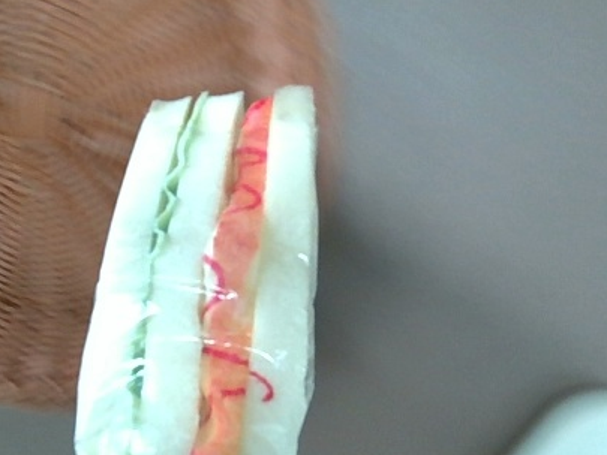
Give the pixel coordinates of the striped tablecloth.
No striped tablecloth in view
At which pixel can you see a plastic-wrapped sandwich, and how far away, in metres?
(203,367), 0.114 m
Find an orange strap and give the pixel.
Not in the image
